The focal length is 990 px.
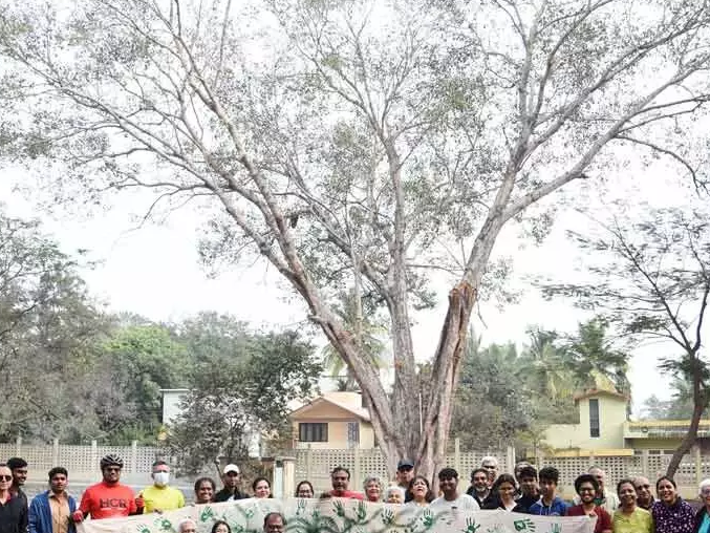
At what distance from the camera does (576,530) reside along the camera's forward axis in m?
7.83

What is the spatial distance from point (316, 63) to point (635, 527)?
38.2 feet

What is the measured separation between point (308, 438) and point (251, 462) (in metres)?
8.80

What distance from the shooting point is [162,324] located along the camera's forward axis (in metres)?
56.2

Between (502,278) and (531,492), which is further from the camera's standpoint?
(502,278)

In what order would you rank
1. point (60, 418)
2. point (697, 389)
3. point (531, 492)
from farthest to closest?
point (60, 418) → point (697, 389) → point (531, 492)

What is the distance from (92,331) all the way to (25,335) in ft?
6.15

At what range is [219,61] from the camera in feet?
55.4

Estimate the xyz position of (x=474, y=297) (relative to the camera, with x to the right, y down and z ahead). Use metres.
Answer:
(2.02, 0.52, 16.70)

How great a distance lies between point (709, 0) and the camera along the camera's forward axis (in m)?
16.6

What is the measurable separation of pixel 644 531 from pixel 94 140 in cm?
1211

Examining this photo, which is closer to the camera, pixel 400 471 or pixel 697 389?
pixel 400 471

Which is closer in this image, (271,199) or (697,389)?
(271,199)

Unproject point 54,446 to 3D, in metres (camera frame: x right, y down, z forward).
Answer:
(-9.40, 5.61, 31.07)

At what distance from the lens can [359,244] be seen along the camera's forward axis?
1842cm

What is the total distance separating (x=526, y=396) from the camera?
35.7m

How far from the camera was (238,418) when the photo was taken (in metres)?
26.5

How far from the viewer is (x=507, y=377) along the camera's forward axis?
35.5m

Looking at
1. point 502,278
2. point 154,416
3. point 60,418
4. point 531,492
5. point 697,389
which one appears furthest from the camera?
point 154,416

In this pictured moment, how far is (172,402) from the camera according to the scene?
125ft

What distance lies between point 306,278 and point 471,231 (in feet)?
11.7

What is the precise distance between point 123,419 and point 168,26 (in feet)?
71.2

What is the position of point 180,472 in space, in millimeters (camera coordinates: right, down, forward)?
(-4822, 5704, 27535)
